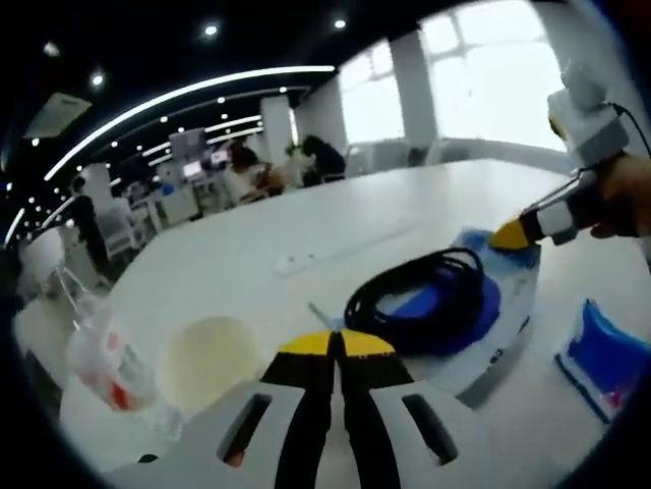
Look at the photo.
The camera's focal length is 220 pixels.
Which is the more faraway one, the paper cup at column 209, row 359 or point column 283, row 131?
point column 283, row 131

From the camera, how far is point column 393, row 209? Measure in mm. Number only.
492

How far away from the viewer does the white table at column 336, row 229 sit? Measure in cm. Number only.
42.8

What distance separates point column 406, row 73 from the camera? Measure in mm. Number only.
2192

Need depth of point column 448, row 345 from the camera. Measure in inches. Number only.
4.8

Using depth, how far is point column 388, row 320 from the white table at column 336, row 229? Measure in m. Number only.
0.301

